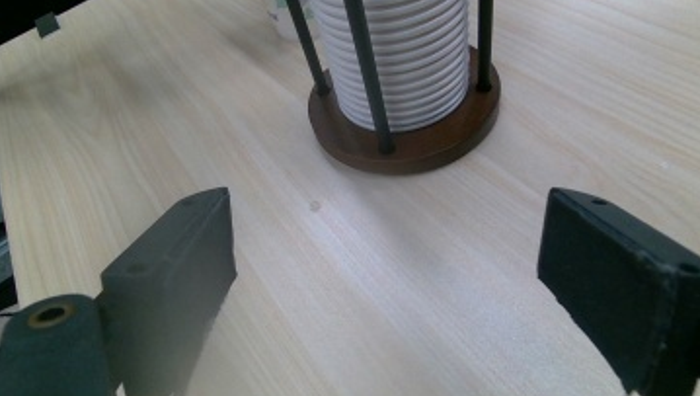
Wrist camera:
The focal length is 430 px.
Prompt: Depth estimate for the surface at (387, 26), please. I need it in cm.
Response: 16.9

Prompt: Depth estimate for the surface at (273, 30), please. I need it in cm.
Response: 32.4

Prompt: Depth estimate for the surface at (57, 178), please. I need it in cm.
Response: 27.5

